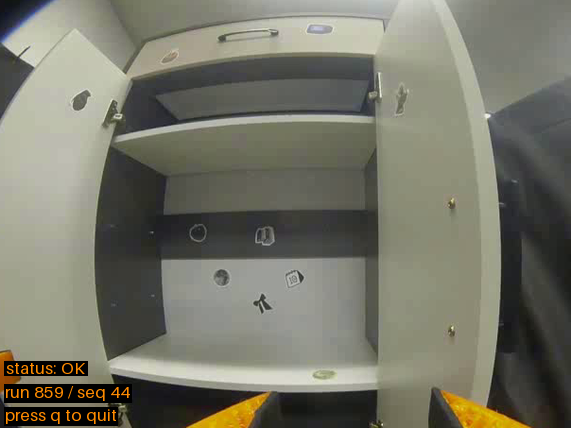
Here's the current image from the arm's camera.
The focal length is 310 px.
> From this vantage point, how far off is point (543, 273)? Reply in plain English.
71.8 cm or so.
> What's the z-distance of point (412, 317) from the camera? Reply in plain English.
23.7 cm, roughly.
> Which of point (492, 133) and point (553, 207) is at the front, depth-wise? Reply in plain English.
Should be point (553, 207).
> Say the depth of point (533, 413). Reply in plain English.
The camera is 51.5 cm from point (533, 413).
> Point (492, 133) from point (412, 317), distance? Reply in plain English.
Somewhere around 134.1 cm.
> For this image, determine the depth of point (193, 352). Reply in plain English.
Around 50.5 cm.
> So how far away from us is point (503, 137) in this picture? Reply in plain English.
It's about 105.0 cm away.
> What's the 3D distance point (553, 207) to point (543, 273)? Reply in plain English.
That's roughly 26.7 cm.
